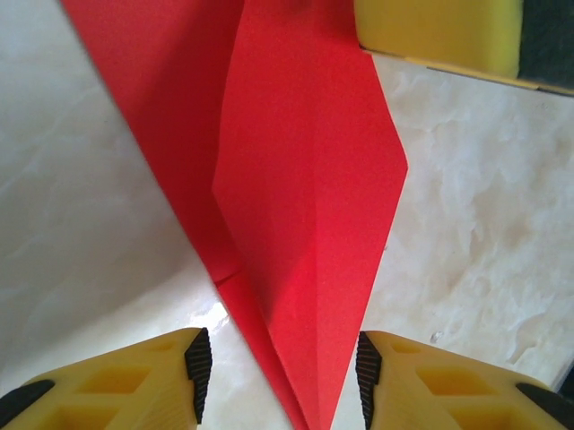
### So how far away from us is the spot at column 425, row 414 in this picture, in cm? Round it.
5 centimetres

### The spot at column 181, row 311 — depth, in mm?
118 millimetres

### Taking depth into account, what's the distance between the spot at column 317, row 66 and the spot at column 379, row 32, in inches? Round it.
2 inches

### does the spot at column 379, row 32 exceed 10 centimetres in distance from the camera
no

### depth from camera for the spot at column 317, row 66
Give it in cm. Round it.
13 centimetres

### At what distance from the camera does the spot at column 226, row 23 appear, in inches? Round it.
4 inches

